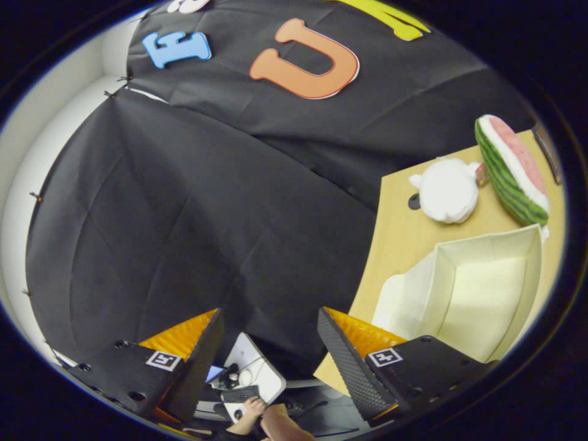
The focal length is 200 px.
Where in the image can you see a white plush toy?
(448, 190)

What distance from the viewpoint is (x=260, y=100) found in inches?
24.32

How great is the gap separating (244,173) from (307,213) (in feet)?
1.116

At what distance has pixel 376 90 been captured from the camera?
1.413 ft

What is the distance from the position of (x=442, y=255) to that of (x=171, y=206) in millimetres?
850

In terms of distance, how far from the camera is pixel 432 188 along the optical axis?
358 mm

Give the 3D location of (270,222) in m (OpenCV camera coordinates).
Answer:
(-0.099, 0.007, 0.829)

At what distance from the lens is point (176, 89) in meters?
0.599

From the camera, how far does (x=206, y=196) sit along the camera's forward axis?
2.401 ft

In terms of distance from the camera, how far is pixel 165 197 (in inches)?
26.00

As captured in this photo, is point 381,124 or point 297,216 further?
point 297,216

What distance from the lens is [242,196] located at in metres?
0.784

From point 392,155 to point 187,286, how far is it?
1003mm

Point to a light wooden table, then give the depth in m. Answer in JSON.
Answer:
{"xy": [398, 226], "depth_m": 0.551}

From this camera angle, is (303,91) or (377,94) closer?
(377,94)

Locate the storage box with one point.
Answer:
[481, 291]

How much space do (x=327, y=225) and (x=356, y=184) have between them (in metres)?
0.256

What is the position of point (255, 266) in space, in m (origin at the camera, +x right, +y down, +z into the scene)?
(-0.161, 0.223, 0.810)

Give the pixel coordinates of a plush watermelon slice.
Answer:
(511, 168)

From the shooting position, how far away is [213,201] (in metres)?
0.744
